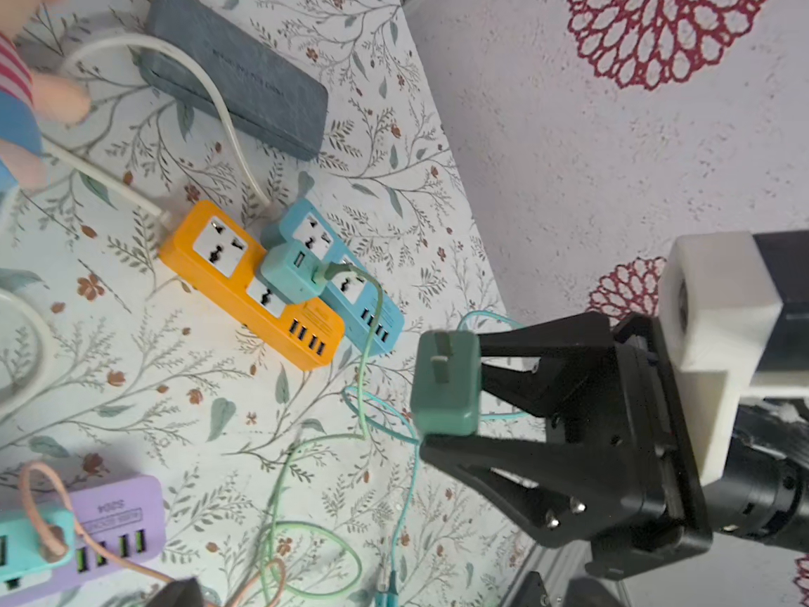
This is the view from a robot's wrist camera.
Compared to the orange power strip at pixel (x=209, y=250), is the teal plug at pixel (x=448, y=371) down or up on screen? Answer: down
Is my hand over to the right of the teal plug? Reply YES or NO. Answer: NO.
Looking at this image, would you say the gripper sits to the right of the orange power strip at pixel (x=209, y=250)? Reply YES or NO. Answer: YES.
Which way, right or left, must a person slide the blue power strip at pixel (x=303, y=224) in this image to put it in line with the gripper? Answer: right
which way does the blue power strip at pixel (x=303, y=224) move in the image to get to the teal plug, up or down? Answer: down
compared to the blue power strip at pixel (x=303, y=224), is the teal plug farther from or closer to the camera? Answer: closer
